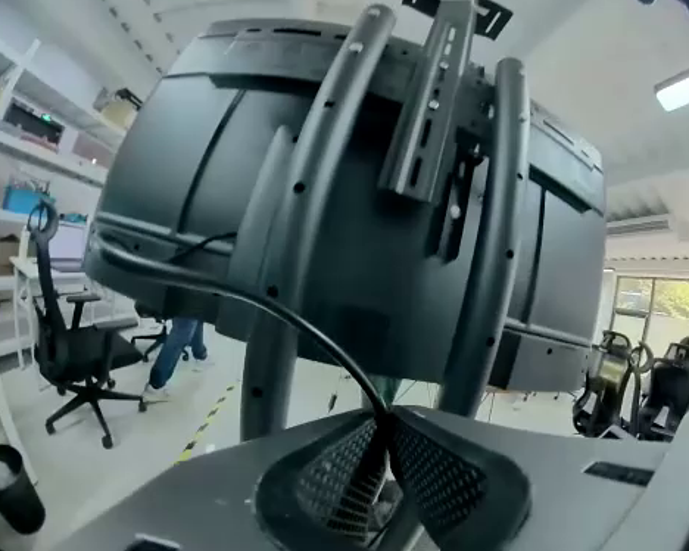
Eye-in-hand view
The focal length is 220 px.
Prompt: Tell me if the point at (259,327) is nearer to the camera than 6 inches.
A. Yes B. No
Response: B.

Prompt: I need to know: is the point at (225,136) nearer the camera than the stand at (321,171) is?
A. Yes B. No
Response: B.

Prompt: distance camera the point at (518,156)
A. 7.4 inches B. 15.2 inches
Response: A.

